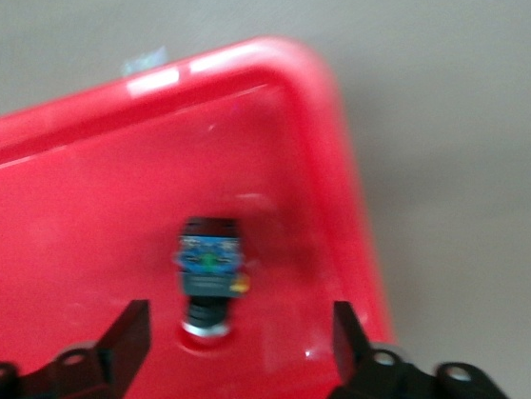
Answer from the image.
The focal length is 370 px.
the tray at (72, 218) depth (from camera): 0.231 metres
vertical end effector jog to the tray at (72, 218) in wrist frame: up: 0.028 metres
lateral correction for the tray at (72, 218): left
